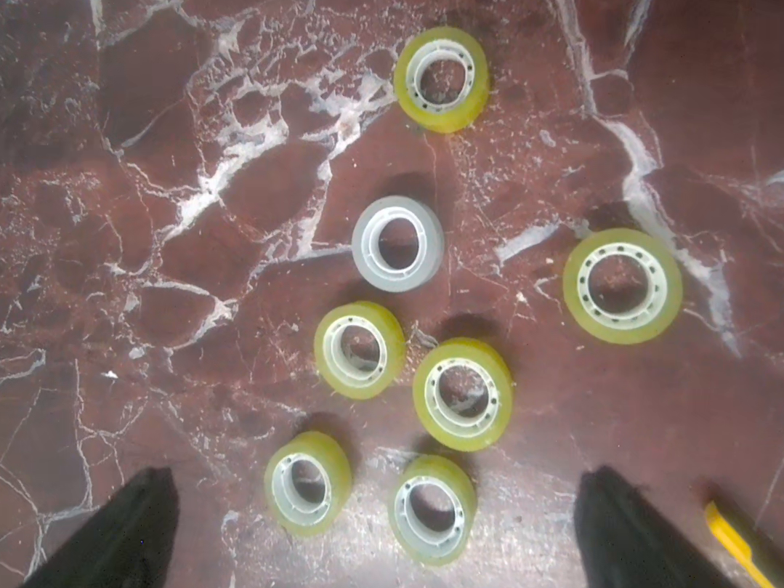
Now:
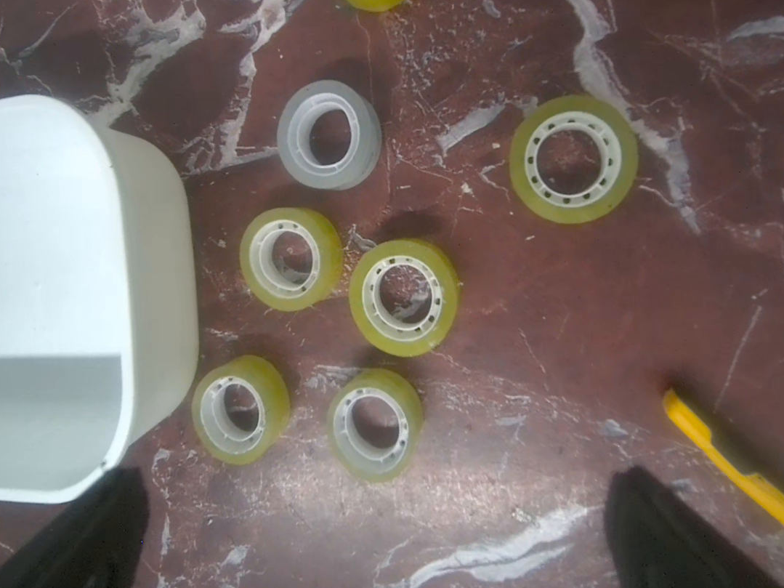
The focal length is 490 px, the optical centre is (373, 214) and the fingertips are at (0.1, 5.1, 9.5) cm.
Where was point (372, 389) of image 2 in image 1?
[430, 478]
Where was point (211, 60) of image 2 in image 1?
[292, 163]
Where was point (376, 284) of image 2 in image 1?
[436, 380]
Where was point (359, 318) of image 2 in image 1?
[420, 411]
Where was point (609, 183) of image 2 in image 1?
[656, 309]
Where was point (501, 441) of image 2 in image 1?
[550, 535]
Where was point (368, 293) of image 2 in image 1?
[429, 388]
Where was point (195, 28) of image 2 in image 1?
[279, 134]
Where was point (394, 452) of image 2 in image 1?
[449, 538]
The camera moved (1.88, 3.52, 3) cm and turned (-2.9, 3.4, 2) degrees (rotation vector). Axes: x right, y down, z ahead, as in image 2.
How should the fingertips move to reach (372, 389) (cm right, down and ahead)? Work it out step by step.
Same point in image 1: (430, 478)
Lens distortion: small, but non-square pixels can throw off triangulation
Depth ~ 22.2 cm
Right of the camera ~ -0.1 cm
Down from the camera ~ 7.4 cm
Offset = (right, down, depth) - fingertips = (-0.1, 7.4, 22.2) - (0.1, 5.1, 9.5) = (-0.2, 2.3, 12.7) cm
If I closed now, would that point be between the fingertips? no
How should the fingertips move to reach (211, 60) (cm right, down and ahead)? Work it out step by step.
Same point in image 1: (292, 163)
Lens distortion: small, but non-square pixels can throw off triangulation
Depth ~ 26.3 cm
Right of the camera ~ -8.7 cm
Down from the camera ~ -7.7 cm
Offset = (right, down, depth) - fingertips = (-8.7, -7.7, 26.3) - (0.1, 5.1, 9.5) = (-8.8, -12.8, 16.8) cm
If I closed now, would that point be between the fingertips? no
